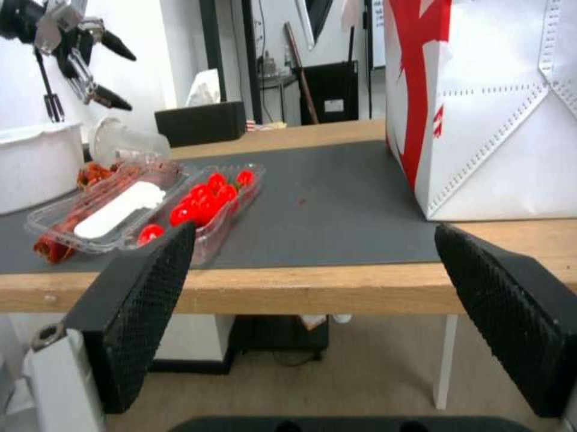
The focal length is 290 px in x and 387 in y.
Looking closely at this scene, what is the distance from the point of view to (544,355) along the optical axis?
71mm

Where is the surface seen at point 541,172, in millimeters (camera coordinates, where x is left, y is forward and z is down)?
(-227, 262, -30)

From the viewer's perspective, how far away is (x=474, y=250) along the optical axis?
0.320ft

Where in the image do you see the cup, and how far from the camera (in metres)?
(129, 144), 0.582 metres

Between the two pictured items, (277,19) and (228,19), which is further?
(277,19)

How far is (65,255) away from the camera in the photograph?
0.341 metres

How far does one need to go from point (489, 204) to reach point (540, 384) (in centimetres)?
24.4

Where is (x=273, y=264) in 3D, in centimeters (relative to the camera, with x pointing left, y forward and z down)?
(1.6, 27.3, 3.4)

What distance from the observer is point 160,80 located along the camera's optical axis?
85.3cm

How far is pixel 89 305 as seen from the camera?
76 mm

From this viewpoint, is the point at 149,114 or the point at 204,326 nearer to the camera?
the point at 149,114

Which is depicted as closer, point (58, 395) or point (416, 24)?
point (58, 395)

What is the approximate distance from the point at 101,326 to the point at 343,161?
0.472 metres

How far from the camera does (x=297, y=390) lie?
1114 mm

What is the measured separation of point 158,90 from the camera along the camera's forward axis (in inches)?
33.91

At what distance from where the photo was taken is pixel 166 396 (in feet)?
3.795

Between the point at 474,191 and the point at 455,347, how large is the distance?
3.680 ft

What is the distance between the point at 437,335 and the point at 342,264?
3.951 feet

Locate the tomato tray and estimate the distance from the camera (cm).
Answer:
[205, 204], 34.2 cm
